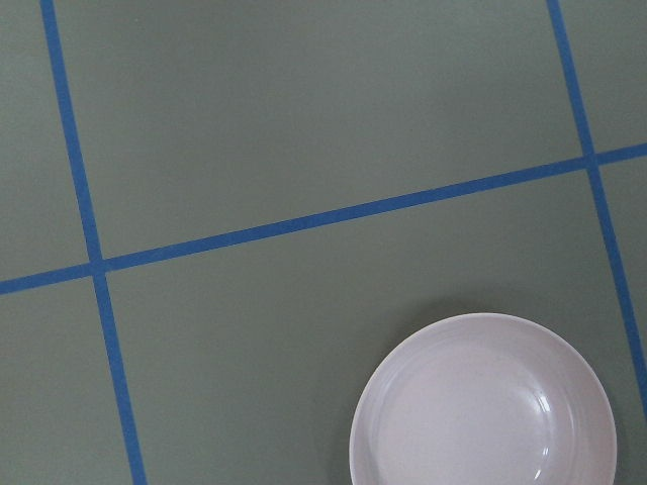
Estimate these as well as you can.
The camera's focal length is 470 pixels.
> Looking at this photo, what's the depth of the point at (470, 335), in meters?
Roughly 0.360 meters.
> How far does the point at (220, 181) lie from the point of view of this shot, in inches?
Roughly 14.5 inches.
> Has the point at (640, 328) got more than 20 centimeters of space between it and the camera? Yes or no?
Yes.
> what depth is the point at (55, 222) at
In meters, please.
Roughly 0.360 meters.
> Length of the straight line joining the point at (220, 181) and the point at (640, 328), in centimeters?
Roughly 35.8 centimeters.
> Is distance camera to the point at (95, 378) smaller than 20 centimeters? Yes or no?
No.
